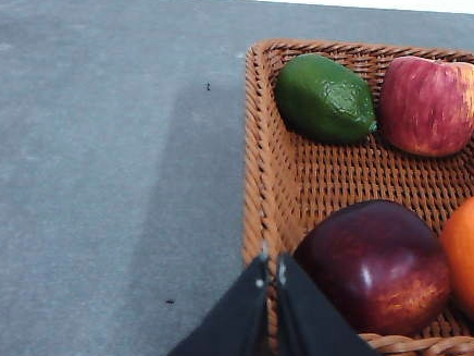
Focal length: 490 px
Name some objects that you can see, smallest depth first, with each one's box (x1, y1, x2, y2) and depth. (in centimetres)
1. red apple: [294, 200, 450, 334]; 19.8 cm
2. green avocado: [275, 53, 377, 144]; 35.0 cm

